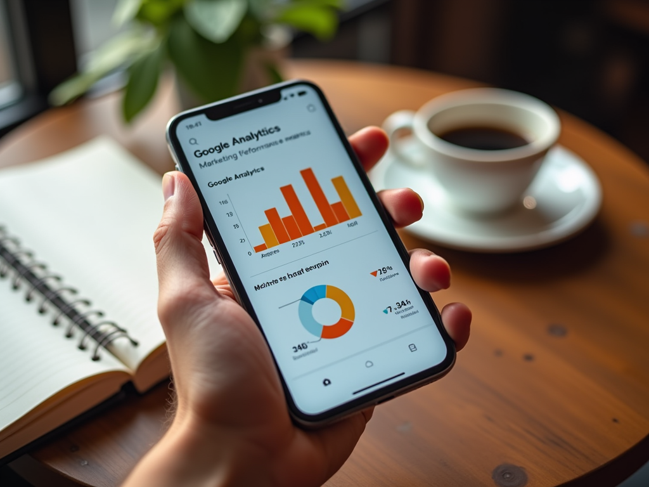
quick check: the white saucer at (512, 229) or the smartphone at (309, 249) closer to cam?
smartphone

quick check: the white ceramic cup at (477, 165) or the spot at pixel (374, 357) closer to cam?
spot at pixel (374, 357)

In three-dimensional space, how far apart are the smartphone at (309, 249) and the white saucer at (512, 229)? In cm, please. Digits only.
15.7

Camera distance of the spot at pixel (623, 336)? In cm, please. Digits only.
50.3

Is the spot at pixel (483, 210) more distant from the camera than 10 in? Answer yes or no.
yes

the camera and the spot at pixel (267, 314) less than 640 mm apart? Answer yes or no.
yes

